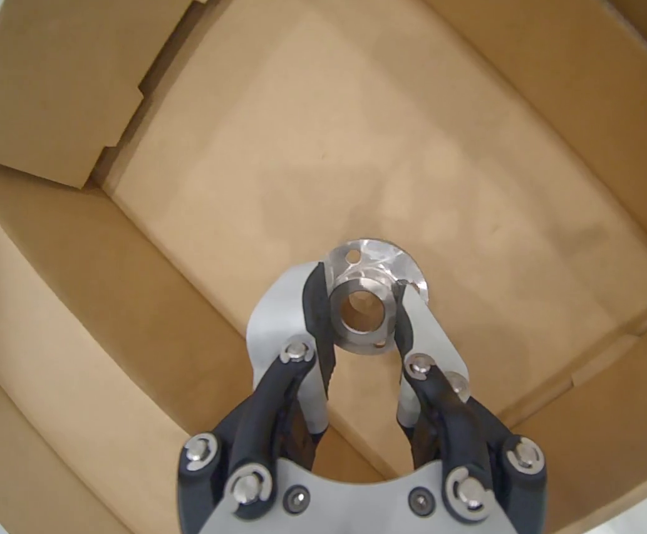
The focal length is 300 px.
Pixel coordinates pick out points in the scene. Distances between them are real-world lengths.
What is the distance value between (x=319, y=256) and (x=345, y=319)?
43 mm

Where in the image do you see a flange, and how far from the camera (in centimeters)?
(367, 311), 13.8 centimeters

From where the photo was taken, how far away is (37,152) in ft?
0.50

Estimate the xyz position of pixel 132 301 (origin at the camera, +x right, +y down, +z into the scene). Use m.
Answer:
(-0.094, 0.017, 0.149)

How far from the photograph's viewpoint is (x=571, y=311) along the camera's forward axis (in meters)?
0.14

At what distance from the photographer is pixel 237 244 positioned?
0.580 feet

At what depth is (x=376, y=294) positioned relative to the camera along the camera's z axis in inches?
5.10

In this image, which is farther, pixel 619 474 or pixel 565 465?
pixel 565 465

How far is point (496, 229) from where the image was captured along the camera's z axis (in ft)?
0.47

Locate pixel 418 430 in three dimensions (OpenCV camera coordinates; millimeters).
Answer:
(28, 49, 83)

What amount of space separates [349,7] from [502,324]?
0.17 m

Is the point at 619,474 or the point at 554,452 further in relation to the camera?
the point at 554,452

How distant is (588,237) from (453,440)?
0.13m

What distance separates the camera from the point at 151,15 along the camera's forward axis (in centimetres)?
14.5

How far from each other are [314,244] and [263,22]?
113 mm

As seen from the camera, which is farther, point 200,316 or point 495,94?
point 200,316

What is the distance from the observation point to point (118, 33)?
141 millimetres

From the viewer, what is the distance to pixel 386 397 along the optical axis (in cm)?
16.8
